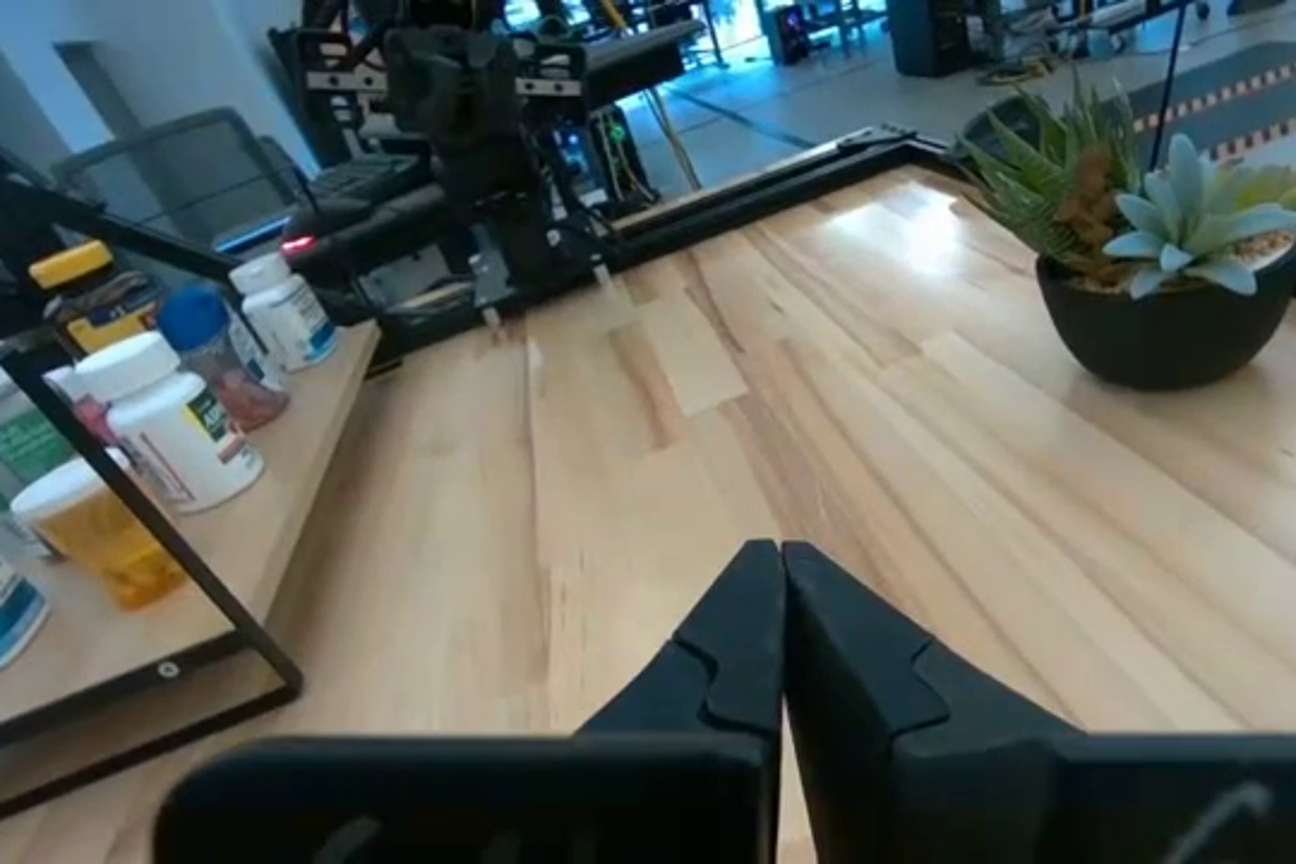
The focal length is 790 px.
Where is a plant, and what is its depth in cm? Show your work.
Position in the image: (1045, 181)
Endpoints: (1023, 241), (1099, 97)
Span in the image = √((1099 − 1023)² + (241 − 97)²) = 163 px
Actual span ≈ 7.1 cm
Distance from the camera = focal length × actual span ÷ span in the image = 790 × 7.1 ÷ 163 = 34.4 cm
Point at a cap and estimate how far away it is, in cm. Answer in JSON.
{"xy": [123, 368], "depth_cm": 40.1}
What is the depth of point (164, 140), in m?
2.015
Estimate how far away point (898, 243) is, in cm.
58.6
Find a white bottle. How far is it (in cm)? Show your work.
Position in the image: (186, 445)
Endpoints: (111, 346), (225, 498)
Span in the image = √((225 − 111)² + (498 − 346)²) = 190 px
Actual span ≈ 9.7 cm
Distance from the camera = focal length × actual span ÷ span in the image = 790 × 9.7 ÷ 190 = 40.3 cm
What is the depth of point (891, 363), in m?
0.441
